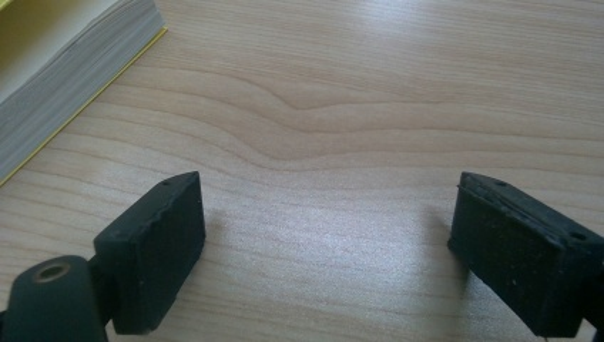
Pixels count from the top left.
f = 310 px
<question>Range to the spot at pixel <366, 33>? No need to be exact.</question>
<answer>15 cm</answer>
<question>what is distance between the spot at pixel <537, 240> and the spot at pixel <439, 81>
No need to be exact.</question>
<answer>9 cm</answer>
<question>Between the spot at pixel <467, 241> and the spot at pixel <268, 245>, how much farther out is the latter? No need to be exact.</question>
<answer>2 cm</answer>
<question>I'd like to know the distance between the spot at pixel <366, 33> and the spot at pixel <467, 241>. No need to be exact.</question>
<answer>11 cm</answer>
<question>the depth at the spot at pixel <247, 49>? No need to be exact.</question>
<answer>15 cm</answer>
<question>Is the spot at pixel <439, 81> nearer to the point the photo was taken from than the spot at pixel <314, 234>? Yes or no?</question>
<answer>No</answer>
